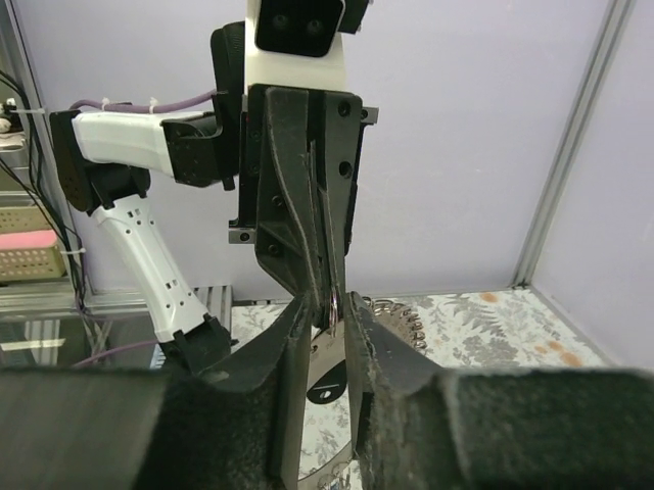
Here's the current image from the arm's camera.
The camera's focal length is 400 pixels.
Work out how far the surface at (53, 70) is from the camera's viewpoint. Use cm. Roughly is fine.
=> About 62 centimeters.
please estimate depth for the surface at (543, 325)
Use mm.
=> About 852 millimeters.
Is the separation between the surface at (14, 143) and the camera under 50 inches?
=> Yes.
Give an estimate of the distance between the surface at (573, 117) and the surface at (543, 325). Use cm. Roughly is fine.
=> About 44 centimeters.
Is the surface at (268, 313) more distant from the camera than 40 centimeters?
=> Yes.
